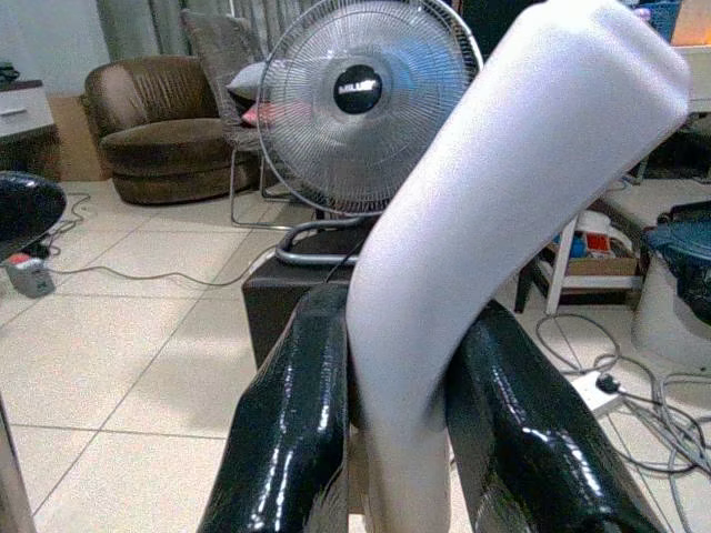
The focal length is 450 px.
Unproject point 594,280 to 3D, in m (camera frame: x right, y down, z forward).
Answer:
(0.598, 0.047, 1.113)

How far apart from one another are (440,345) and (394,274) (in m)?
0.013

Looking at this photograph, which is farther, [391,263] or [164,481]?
[164,481]

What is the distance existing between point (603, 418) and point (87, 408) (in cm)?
103.4

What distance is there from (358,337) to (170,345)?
1.129m

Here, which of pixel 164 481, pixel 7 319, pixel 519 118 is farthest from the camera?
pixel 7 319

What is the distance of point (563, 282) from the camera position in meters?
1.122

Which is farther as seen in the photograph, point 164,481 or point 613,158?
point 164,481

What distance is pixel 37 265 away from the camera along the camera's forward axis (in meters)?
1.345

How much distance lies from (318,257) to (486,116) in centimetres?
78.5

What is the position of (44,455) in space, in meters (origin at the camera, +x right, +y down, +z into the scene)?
(-0.574, 0.360, 0.829)

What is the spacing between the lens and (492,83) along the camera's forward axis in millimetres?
64

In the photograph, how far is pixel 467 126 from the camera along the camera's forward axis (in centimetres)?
6.5

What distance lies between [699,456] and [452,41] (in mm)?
838

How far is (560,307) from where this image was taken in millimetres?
1190

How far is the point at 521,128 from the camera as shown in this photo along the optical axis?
0.061 metres

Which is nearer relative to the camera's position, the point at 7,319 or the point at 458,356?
the point at 458,356

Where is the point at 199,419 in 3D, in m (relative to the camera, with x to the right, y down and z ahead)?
(-0.310, 0.314, 0.891)

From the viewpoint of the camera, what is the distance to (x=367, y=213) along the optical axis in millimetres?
837

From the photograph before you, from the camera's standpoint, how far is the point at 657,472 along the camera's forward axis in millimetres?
755

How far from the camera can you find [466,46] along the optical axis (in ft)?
2.516

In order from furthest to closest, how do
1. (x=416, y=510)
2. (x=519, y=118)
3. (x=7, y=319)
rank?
1. (x=7, y=319)
2. (x=416, y=510)
3. (x=519, y=118)
